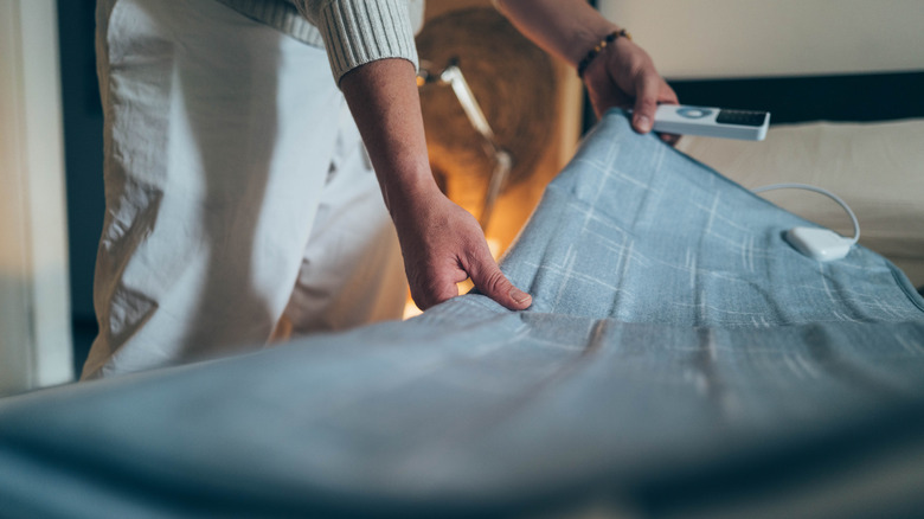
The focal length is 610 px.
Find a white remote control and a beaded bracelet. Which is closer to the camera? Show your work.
White remote control: at (712, 122), depth ≈ 54.2 cm
Beaded bracelet: at (601, 49), depth ≈ 60.0 cm
Comparison: 54.2 < 60.0
Answer: white remote control
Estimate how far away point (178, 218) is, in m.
0.499
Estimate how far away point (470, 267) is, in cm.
35.4
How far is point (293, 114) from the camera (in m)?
0.531
